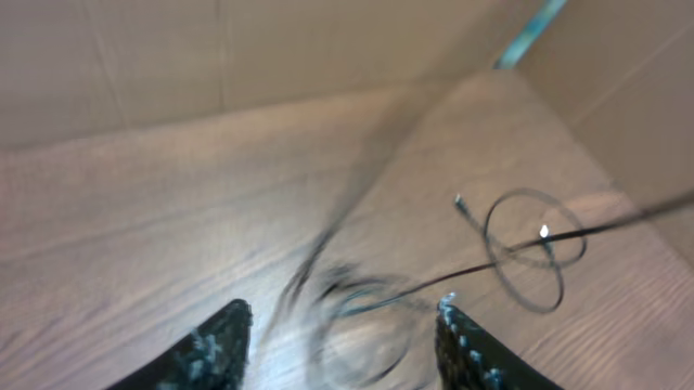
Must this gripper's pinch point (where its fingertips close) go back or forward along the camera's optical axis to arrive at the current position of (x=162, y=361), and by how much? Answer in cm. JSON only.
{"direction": "back", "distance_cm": 3.4}

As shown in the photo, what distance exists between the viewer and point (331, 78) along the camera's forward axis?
658mm

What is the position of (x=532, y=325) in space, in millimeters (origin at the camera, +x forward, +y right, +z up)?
(545, 288, -202)

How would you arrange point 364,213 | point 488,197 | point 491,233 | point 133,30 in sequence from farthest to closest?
point 488,197 → point 491,233 → point 364,213 → point 133,30

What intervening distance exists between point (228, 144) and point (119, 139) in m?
0.156

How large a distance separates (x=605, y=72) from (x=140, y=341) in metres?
0.962

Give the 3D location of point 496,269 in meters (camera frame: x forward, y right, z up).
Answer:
(0.581, 0.245, -0.121)

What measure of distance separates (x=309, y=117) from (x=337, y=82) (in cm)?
9.3

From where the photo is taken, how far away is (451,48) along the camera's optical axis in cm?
74.5

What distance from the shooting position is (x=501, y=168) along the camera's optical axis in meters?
0.709

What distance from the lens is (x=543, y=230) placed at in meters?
0.653

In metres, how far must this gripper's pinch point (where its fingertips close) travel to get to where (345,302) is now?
0.409

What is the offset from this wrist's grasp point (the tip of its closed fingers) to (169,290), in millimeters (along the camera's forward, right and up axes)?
(344, -223, -85)

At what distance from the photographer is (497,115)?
2.609 feet

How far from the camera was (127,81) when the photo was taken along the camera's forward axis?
0.479 meters

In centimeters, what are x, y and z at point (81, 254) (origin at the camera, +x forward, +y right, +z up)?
(43.4, -33.2, -7.3)

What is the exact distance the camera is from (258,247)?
0.497m

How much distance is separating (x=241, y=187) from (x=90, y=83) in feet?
0.771

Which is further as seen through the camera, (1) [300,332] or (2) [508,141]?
(2) [508,141]

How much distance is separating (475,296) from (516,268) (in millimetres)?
105

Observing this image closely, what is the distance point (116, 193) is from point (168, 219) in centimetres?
8.1

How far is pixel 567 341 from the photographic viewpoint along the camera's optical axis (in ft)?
1.794

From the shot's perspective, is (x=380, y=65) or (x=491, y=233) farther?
(x=380, y=65)

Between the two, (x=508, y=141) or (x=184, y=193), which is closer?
(x=184, y=193)

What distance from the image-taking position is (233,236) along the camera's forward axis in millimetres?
496

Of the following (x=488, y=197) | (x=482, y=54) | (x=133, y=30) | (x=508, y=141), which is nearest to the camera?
(x=133, y=30)

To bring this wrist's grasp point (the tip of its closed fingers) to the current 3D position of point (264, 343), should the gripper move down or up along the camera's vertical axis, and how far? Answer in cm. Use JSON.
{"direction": "down", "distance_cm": 15.0}
